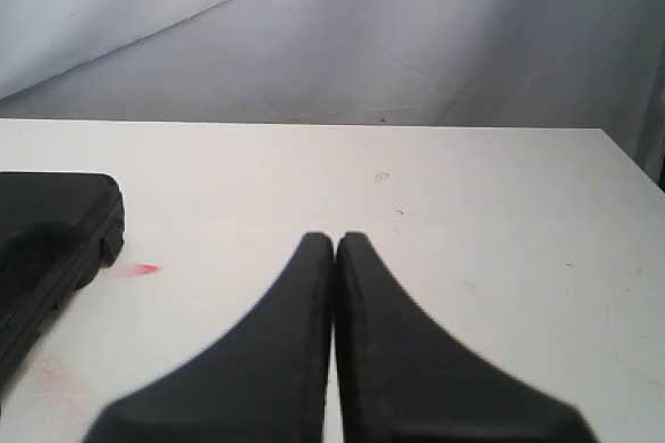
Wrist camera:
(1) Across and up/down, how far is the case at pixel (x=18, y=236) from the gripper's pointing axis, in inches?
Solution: Left by 8.5 inches; down by 5.0 inches.
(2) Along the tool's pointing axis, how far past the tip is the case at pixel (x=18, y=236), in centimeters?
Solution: Around 25.6 centimeters.
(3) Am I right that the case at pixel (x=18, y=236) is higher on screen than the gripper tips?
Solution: Yes.
